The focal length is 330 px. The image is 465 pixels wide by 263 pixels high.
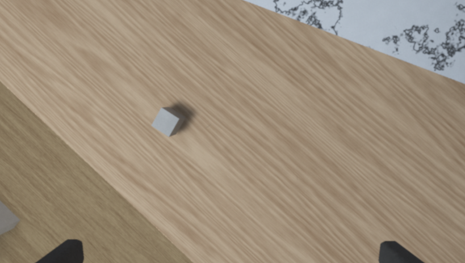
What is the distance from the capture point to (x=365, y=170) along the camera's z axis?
1.095 ft

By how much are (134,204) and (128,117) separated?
10.0 cm

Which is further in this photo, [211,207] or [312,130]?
[211,207]

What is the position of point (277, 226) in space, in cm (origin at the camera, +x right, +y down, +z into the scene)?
(4.8, 10.2, 35.5)

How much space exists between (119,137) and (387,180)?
0.288 meters

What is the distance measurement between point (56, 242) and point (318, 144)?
1.230m

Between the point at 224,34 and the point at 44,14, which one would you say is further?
the point at 44,14

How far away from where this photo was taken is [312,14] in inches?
12.84

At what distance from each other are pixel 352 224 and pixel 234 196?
0.123 meters

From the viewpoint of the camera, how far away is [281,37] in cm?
33.4

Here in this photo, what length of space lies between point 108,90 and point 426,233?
1.190 ft

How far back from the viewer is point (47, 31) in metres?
0.376

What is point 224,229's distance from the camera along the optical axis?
36.5 cm

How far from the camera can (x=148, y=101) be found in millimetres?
364

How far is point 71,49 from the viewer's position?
1.223 ft

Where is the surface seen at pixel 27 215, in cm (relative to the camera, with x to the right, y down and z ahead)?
(-76.8, 31.5, 124.6)

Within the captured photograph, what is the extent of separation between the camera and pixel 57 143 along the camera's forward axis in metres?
1.193

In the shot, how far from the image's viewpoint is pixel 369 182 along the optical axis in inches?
13.17

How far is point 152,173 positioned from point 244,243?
0.418ft

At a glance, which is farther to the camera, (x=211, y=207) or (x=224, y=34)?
(x=211, y=207)

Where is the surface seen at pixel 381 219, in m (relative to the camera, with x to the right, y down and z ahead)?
(0.150, 0.089, 0.336)
